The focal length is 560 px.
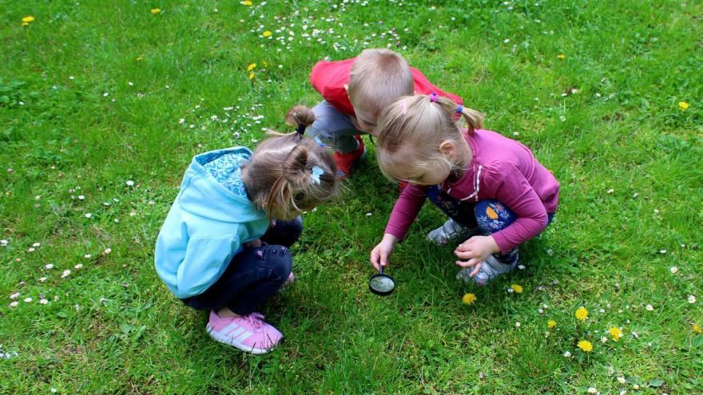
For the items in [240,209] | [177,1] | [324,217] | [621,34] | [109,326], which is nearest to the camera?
[240,209]

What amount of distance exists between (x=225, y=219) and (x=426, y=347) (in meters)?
1.04

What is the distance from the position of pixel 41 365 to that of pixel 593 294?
248cm

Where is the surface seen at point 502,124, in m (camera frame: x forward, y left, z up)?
(3.49, -0.93, 0.45)

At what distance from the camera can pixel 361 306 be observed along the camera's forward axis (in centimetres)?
265

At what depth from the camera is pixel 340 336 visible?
2506mm

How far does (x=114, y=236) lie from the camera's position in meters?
3.00

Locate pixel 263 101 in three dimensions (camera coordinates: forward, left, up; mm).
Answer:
(3797, 596, 647)

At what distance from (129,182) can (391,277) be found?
168 centimetres

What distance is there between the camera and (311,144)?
214cm

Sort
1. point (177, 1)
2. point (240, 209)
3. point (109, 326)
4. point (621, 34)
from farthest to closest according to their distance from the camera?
point (177, 1) → point (621, 34) → point (109, 326) → point (240, 209)

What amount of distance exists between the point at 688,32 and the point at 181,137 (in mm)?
3577

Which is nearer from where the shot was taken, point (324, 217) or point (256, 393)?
point (256, 393)

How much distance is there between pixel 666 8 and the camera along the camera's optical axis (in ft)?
14.0

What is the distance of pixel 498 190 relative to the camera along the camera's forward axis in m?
2.32

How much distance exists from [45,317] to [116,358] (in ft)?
1.47

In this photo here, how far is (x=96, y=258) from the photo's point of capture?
2.90 metres

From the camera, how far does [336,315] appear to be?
2588mm

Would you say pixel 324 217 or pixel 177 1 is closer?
pixel 324 217

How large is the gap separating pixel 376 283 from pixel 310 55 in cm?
216

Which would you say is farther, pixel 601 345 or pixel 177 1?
pixel 177 1

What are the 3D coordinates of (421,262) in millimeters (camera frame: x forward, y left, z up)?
(2805, -348, -326)

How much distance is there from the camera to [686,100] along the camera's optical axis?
3.51 meters
